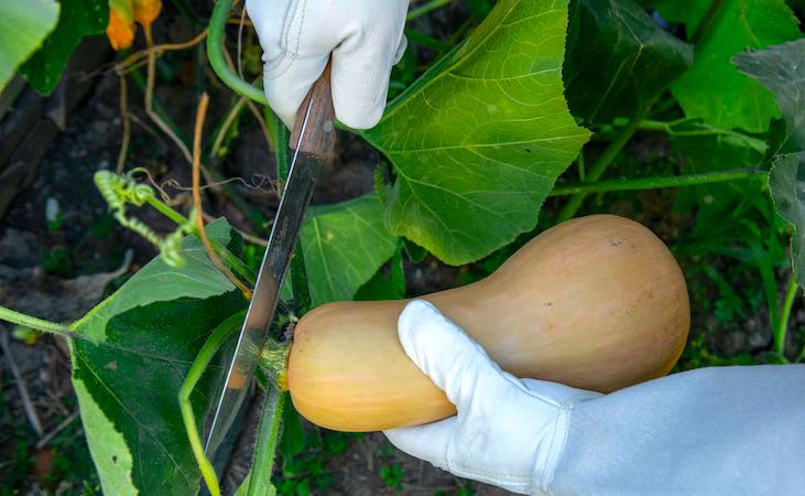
The green vine stem at (661, 181) is how far from the camera?
Answer:
88.9 cm
How big is the depth gap between the spot at pixel (164, 64) and the spot at pixel (400, 136)?
Answer:
27.5 cm
The knife at (276, 251): more than 100 cm from the lens or not?
Answer:
no
Is the spot at pixel (801, 323) nearer the camera than the spot at pixel (363, 79) is?
Answer:
no
Along the viewing direction, how far away is the butternut squash at (517, 321)?
Answer:
79.1 cm
Give me the direct distance from the spot at pixel (400, 136) to the green vine stem at (661, 181).
Answer:
19.2 cm
Say how far the spot at pixel (164, 64) is from the knife at (276, 251).
Answer:
47.3 cm
How far is the butternut squash at (517, 321) to the spot at pixel (363, 79)?
Answer:
18.3 cm
